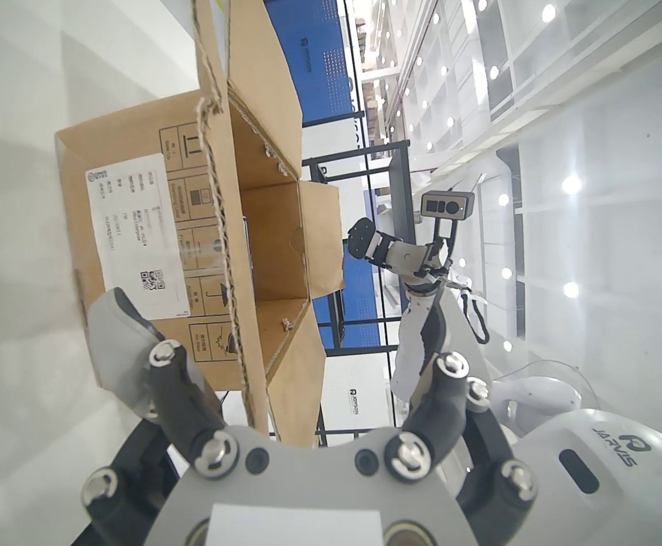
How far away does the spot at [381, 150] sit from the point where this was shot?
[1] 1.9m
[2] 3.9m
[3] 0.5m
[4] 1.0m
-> 4
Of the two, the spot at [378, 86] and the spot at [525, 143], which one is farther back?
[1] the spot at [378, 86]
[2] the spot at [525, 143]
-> 1
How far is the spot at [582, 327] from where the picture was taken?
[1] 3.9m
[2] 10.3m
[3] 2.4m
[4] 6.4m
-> 1
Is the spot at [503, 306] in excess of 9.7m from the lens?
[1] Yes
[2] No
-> 2
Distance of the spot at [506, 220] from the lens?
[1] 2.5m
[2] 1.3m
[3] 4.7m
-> 3
